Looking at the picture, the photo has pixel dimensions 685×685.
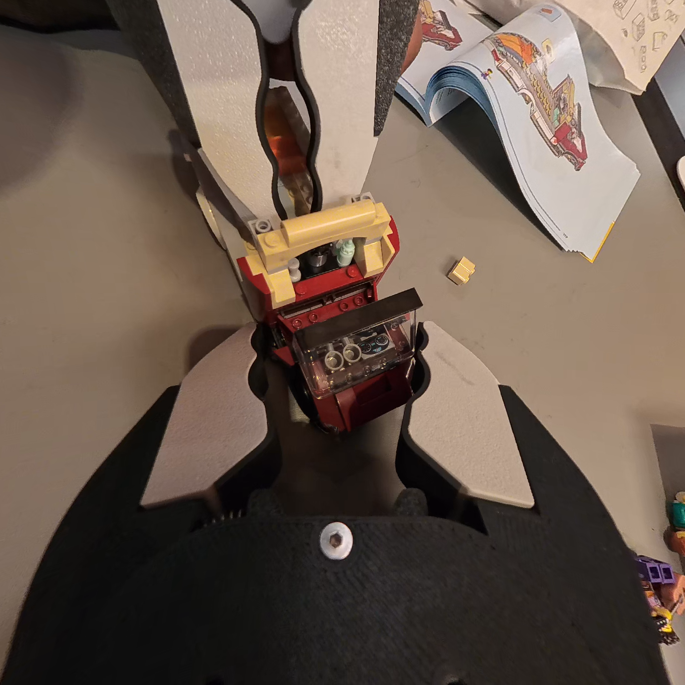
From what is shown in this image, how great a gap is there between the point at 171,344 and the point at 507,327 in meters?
0.197

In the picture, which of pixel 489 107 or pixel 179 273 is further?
pixel 489 107

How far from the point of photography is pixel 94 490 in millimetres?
62

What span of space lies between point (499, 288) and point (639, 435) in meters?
0.129

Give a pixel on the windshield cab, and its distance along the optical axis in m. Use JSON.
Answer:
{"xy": [355, 352], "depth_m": 0.117}

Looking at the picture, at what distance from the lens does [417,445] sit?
2.78 inches

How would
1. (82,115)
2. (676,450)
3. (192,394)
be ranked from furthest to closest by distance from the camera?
1. (676,450)
2. (82,115)
3. (192,394)

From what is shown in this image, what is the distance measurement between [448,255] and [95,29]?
0.267 m

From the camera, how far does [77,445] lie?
125mm

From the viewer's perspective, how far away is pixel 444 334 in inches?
4.50

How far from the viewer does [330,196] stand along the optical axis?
0.118 metres

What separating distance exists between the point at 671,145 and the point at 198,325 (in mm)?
450

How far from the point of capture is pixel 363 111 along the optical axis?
104 mm

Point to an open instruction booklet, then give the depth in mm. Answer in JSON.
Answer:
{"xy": [519, 111], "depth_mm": 196}

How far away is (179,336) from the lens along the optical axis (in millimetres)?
146

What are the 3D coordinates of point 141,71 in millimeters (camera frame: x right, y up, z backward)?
(-126, 171, -181)

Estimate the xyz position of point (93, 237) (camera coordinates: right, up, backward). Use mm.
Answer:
(-129, 55, -149)

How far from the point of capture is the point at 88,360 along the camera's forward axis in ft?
0.441

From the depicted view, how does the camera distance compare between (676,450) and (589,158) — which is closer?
(676,450)
